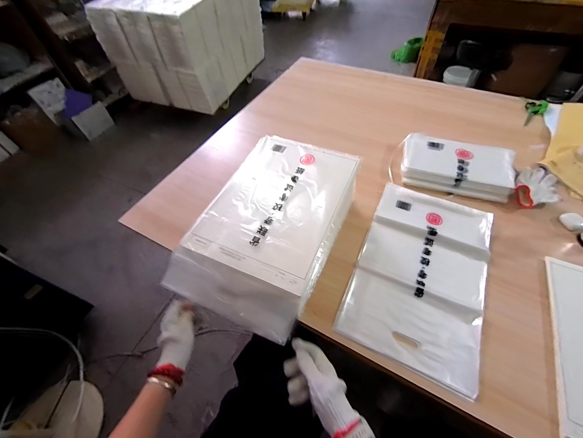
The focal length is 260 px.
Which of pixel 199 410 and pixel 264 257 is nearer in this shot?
pixel 264 257

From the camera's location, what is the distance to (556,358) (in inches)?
19.92

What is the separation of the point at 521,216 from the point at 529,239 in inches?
3.02

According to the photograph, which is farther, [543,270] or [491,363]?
[543,270]

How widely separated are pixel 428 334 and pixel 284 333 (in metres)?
0.33

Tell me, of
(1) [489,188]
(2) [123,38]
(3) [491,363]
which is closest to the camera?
(3) [491,363]

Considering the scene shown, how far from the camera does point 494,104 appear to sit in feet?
3.38

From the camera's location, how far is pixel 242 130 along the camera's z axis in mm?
1057

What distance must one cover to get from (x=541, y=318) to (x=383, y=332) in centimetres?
33.8

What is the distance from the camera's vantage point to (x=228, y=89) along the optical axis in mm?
2370

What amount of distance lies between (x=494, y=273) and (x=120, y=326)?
71.31 inches

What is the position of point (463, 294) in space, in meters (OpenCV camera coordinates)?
(0.389, 0.171, 0.588)

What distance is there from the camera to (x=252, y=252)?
49.7 cm

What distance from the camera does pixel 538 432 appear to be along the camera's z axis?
0.45 meters

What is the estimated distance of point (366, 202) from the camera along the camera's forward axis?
2.525 ft

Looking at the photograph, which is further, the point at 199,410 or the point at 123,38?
the point at 123,38

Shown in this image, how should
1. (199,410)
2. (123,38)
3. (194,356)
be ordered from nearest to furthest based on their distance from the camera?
(199,410) < (194,356) < (123,38)

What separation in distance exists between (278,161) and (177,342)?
443 mm

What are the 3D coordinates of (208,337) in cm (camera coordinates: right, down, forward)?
(-42.2, 60.1, 131.5)

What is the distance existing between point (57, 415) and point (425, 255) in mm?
1610

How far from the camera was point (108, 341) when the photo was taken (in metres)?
1.48

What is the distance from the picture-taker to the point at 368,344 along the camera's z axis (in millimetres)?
546

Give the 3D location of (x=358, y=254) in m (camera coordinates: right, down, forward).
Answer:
(0.175, 0.092, 0.672)
